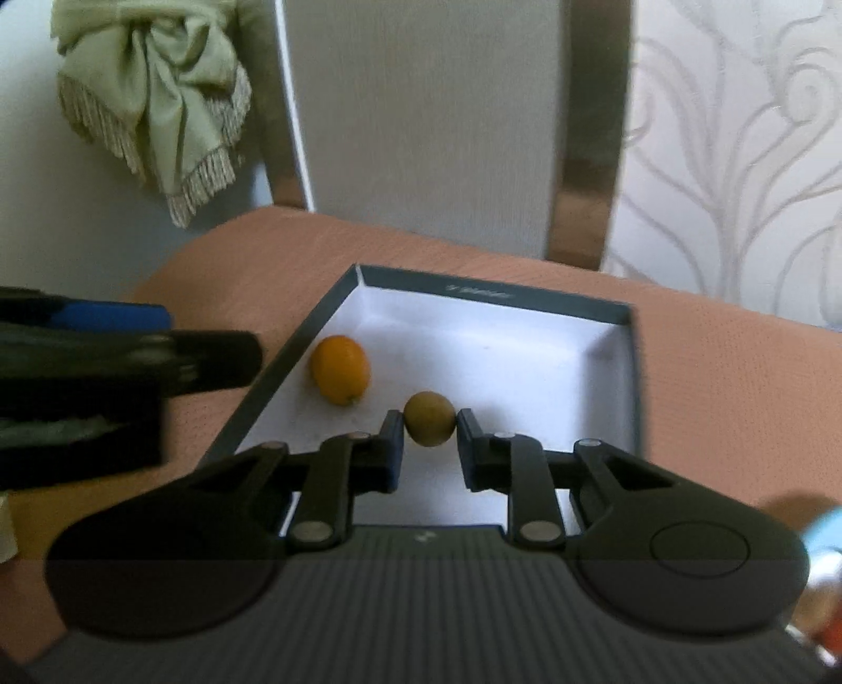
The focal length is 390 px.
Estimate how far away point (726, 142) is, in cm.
25.9
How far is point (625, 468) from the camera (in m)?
0.075
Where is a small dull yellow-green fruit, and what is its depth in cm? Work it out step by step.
Location: (428, 412)
Endpoints: (429, 391), (429, 446)
Size in the image = 446 - 391 = 55 px
Physical size ~ 2.0 cm
Depth = focal length * physical size / size in the image = 390 * 2.0 / 55 = 14.2 cm
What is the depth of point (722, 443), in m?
0.169
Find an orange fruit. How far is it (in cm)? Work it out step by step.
Location: (340, 369)
Endpoints: (325, 338), (356, 400)
Size in the image = sqrt((356 - 325)**2 + (400 - 338)**2) = 69 px
Physical size ~ 3.7 cm
Depth = focal length * physical size / size in the image = 390 * 3.7 / 69 = 20.9 cm
